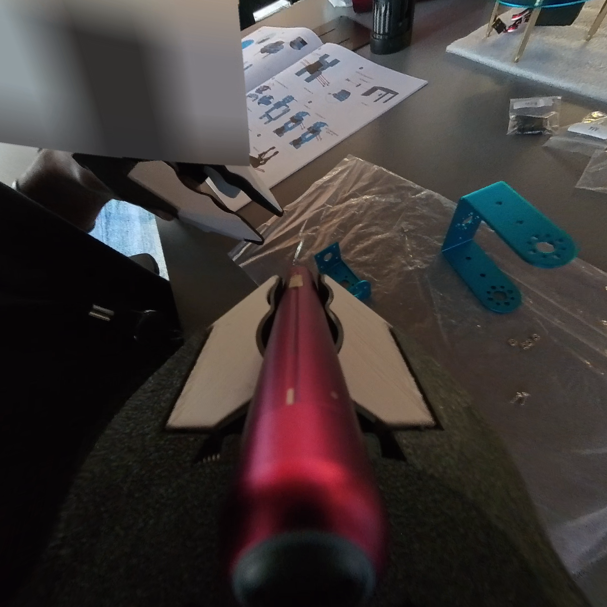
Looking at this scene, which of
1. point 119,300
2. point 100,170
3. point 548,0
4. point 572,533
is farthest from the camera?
point 548,0

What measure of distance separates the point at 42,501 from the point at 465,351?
0.260 m

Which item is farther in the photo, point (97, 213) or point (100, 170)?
point (97, 213)

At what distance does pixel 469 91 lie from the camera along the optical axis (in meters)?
0.285

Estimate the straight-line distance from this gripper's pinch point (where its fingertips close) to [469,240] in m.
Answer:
0.146

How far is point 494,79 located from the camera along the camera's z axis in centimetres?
28.4

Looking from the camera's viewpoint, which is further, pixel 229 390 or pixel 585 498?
pixel 585 498

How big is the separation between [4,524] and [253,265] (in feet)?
0.688

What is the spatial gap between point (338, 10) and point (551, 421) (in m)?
0.676

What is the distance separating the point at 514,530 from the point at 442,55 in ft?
1.565

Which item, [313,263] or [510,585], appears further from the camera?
[313,263]

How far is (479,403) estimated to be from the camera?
15.5 centimetres

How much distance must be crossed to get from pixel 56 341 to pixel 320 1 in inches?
28.67

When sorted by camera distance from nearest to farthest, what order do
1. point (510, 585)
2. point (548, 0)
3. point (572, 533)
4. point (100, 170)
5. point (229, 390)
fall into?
1. point (510, 585)
2. point (229, 390)
3. point (572, 533)
4. point (100, 170)
5. point (548, 0)

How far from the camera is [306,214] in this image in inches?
10.13

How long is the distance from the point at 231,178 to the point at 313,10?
0.547m

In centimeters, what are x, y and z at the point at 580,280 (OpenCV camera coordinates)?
(18.8, -1.5, 17.3)

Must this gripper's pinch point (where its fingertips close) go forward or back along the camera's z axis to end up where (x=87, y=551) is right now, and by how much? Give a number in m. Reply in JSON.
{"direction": "back", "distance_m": 0.110}

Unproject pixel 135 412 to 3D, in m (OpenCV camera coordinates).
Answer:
(-0.043, 0.028, 0.066)

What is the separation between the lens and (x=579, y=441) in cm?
13.8

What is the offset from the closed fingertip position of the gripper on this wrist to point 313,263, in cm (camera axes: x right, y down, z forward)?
(1.0, -2.0, 7.5)

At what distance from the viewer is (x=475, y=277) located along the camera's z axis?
0.188 meters

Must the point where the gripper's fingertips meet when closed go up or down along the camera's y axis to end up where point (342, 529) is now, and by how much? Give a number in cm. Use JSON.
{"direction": "down", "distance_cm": 5.3}

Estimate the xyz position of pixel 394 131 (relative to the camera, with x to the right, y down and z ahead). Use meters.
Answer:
(0.101, -0.191, 0.284)

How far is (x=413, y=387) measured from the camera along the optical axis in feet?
0.237

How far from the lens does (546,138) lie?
0.232m

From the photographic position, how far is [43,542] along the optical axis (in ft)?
0.430
